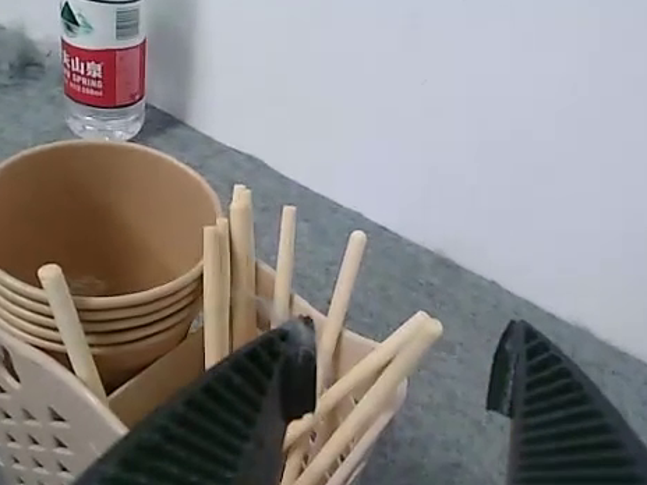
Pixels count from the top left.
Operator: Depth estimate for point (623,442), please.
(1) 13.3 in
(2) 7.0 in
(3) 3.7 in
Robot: (3) 3.7 in
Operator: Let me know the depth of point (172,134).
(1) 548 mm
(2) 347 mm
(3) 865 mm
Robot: (1) 548 mm
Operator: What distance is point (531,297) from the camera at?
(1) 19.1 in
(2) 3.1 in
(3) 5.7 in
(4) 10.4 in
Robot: (1) 19.1 in
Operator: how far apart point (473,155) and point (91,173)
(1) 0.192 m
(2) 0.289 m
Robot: (2) 0.289 m
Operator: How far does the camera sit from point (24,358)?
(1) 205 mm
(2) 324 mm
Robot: (1) 205 mm
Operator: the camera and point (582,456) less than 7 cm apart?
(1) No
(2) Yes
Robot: (1) No
